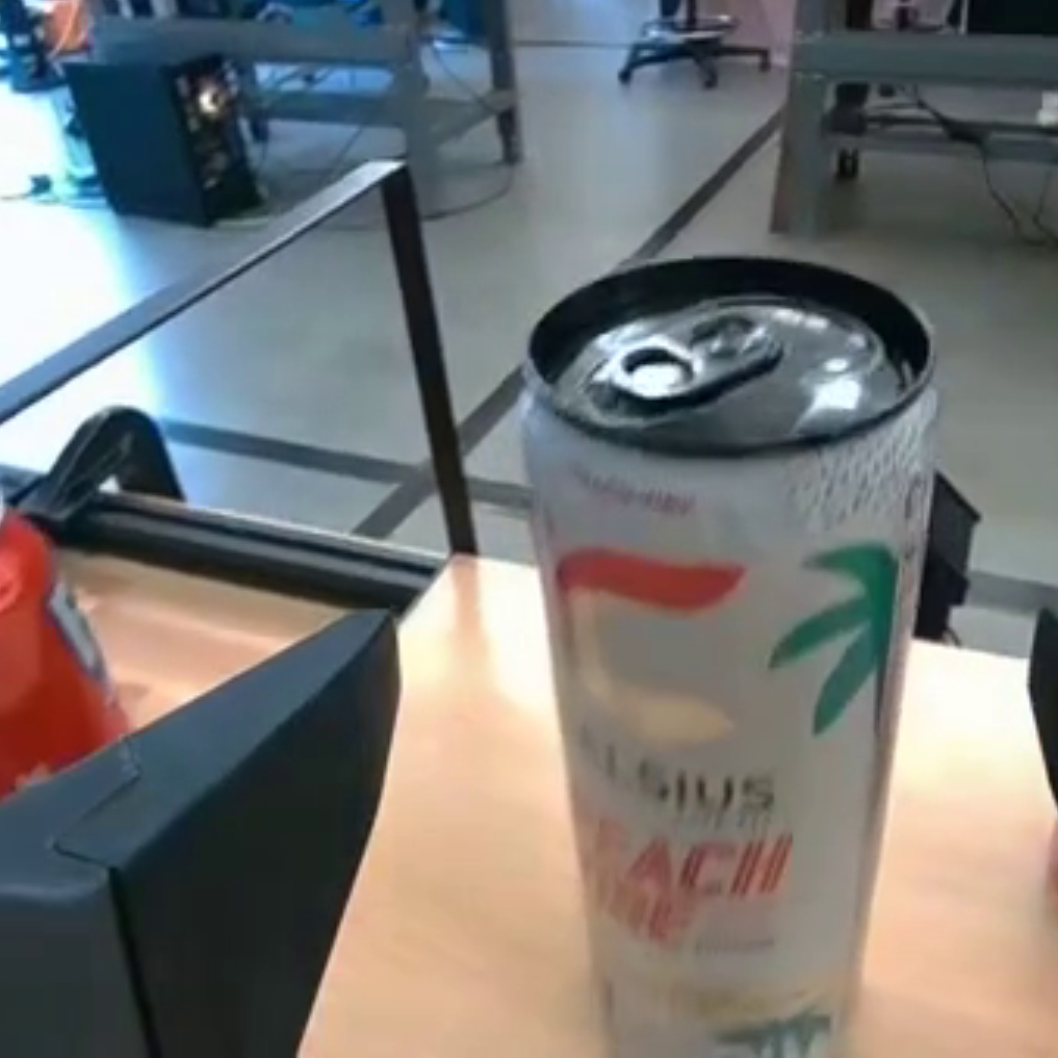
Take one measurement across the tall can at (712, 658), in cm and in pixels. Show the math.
Physical span: about 5.0 cm
Opposite edges: (553, 658), (903, 658)
Span in pixels = 903 - 553 = 350 px
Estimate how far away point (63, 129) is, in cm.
396.5
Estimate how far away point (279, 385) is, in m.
2.45
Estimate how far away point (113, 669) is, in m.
0.38
